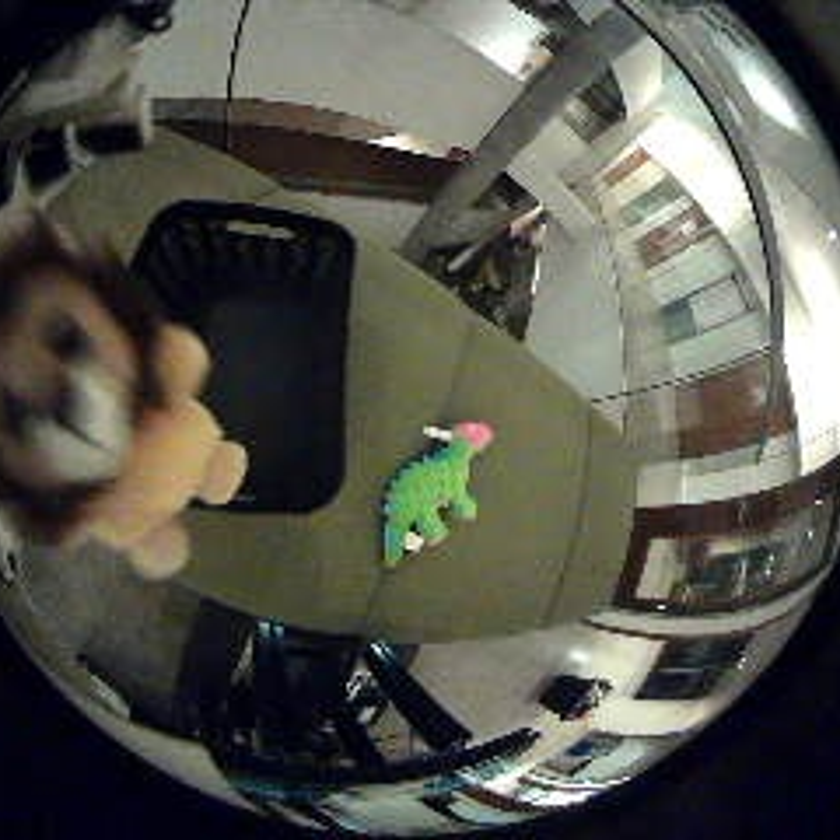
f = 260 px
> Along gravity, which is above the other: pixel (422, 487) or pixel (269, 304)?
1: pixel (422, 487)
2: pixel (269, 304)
1
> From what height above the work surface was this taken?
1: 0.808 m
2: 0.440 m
2
